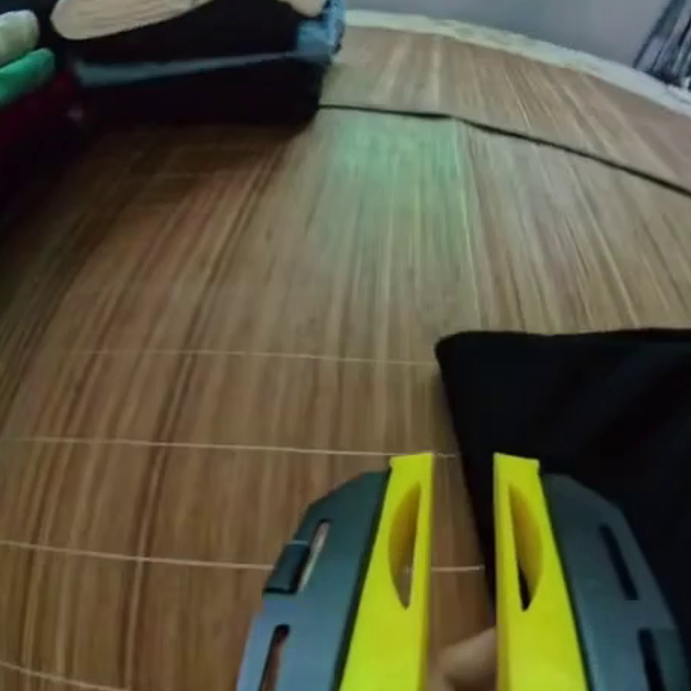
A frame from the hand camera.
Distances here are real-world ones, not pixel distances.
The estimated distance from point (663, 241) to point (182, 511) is 65.8 centimeters.
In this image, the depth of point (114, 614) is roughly 21.8 centimeters.
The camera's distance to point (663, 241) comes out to 50.1 centimeters.
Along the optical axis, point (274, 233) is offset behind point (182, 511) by 19.0 centimeters.
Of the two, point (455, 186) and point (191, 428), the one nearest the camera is point (191, 428).
